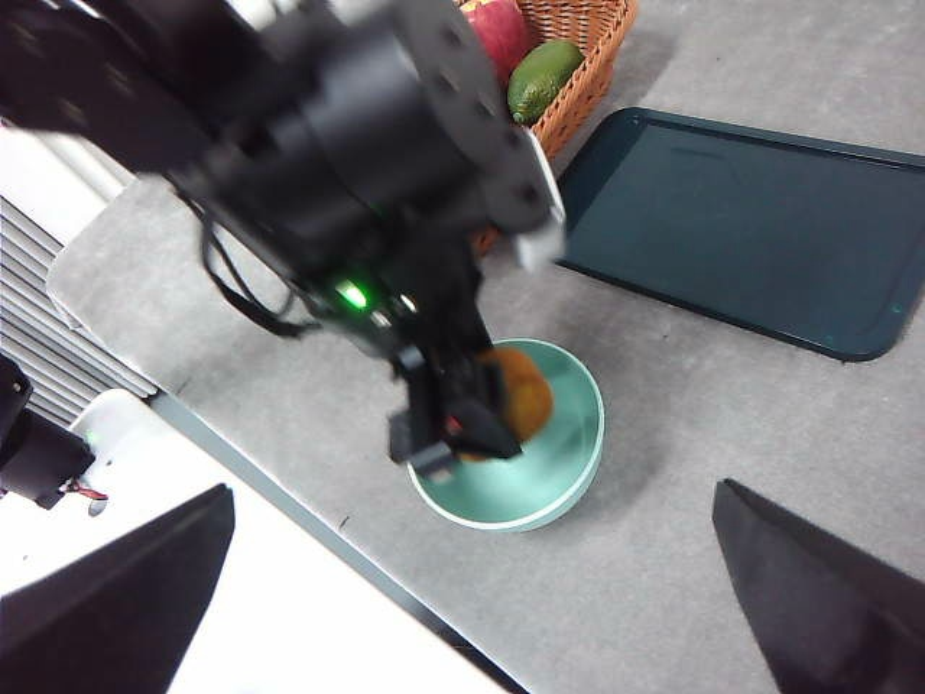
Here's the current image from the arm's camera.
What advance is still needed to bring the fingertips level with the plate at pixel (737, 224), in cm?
~35.2 cm

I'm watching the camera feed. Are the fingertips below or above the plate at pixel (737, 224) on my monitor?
below

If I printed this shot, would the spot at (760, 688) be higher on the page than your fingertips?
no

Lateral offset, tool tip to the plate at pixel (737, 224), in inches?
7.2 in right

